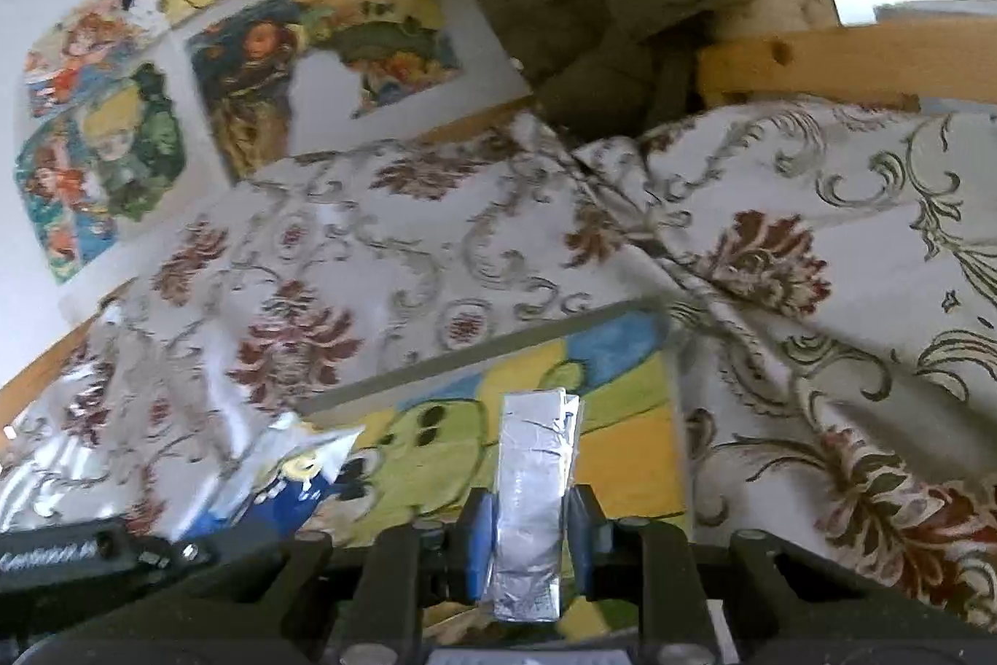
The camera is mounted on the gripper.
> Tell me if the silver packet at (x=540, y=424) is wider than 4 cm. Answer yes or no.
No
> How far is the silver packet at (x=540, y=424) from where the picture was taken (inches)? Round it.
Around 5 in.
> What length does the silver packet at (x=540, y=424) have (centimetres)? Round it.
6 cm, roughly.
